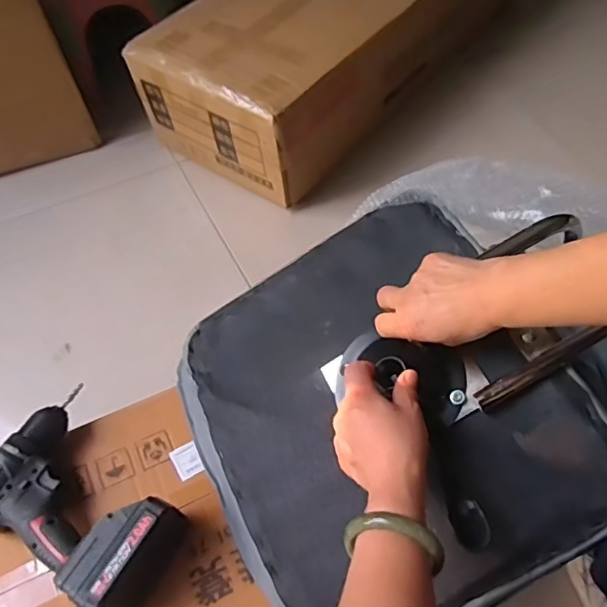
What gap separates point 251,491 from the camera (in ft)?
1.85

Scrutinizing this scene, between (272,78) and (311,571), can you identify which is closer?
(311,571)

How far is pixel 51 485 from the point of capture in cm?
61.5

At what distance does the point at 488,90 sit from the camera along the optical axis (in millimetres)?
1605

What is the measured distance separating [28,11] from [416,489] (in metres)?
1.22

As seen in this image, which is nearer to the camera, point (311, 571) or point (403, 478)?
point (403, 478)

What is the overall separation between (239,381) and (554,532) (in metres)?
0.35

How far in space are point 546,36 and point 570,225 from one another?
1.41 m

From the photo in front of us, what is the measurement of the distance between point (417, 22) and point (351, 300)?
0.93 m

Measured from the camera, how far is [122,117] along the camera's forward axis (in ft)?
4.87

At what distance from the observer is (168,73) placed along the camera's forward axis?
116.5cm

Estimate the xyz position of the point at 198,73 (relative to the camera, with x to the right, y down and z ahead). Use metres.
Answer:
(-0.186, -0.417, 1.125)

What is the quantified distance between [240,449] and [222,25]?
3.104 ft

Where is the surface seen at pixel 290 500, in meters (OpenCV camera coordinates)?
(-0.011, 0.193, 0.542)

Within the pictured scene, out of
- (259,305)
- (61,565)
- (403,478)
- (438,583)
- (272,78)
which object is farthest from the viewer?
(272,78)

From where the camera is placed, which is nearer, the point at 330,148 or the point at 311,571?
the point at 311,571

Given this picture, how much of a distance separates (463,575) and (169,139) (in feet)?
3.71

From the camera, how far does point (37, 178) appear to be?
134.0 centimetres

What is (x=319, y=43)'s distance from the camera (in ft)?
3.77

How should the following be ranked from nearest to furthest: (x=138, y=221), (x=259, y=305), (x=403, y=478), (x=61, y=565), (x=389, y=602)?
(x=389, y=602) < (x=403, y=478) < (x=61, y=565) < (x=259, y=305) < (x=138, y=221)

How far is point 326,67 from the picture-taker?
1.11 metres

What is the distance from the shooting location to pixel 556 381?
0.49 m

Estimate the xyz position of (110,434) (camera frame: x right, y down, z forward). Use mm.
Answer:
(-221, 156, 682)
